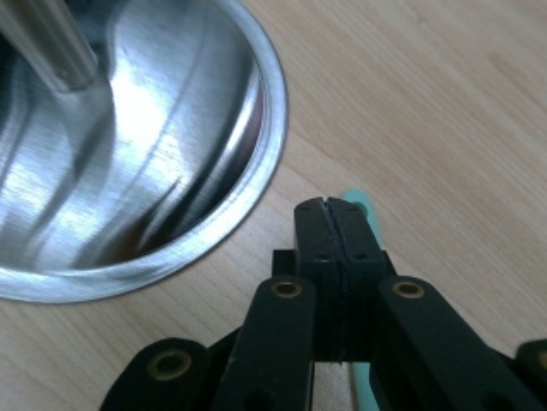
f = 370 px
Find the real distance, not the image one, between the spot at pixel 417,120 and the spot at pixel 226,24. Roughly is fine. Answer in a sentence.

Taking depth into account, the spot at pixel 417,120 and the spot at pixel 226,24 are 9cm apart.

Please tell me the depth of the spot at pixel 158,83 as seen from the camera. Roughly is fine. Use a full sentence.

The camera's distance to the spot at pixel 158,83 comes out to 15cm.

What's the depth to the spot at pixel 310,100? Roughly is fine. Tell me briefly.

The spot at pixel 310,100 sits 15cm from the camera.

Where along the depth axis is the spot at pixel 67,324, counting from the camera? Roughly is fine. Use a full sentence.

The camera's distance to the spot at pixel 67,324 comes out to 12cm.

